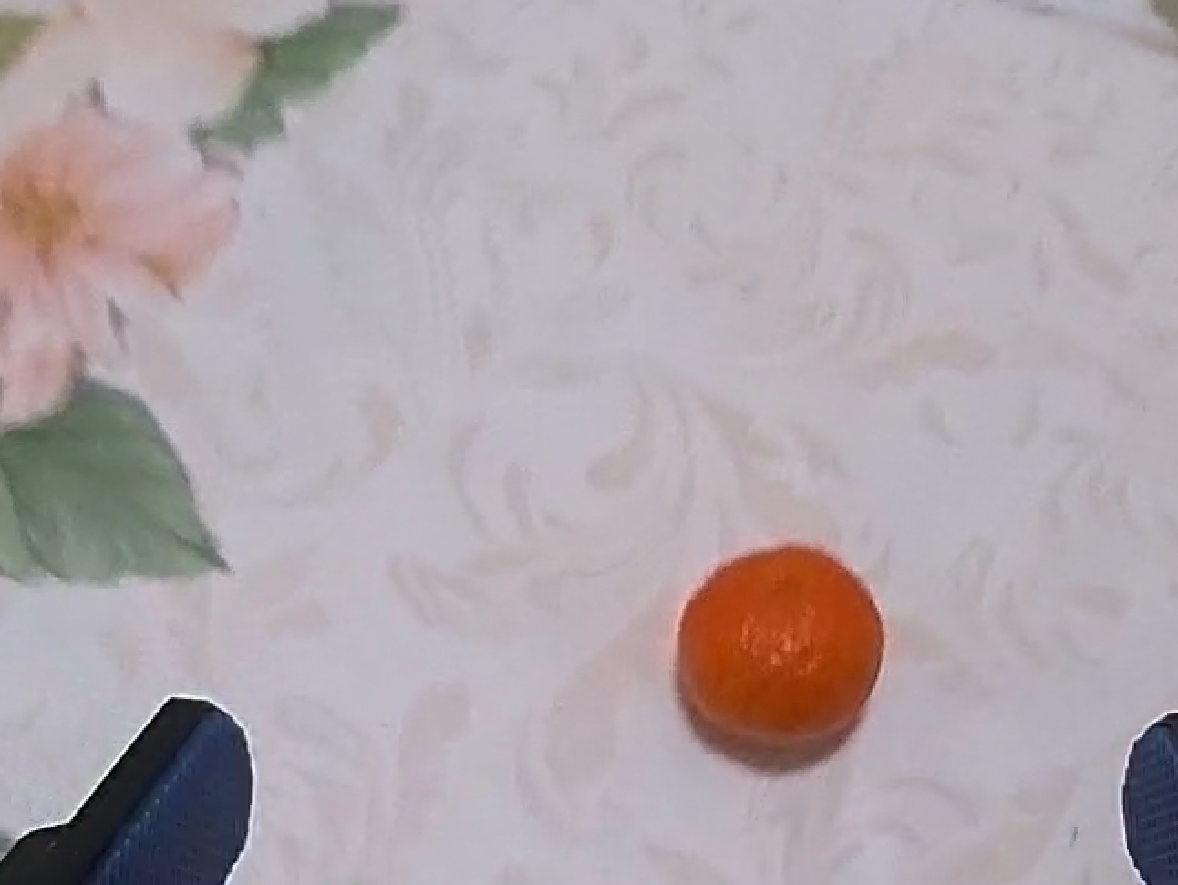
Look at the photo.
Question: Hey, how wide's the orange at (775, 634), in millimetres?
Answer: approx. 35 millimetres

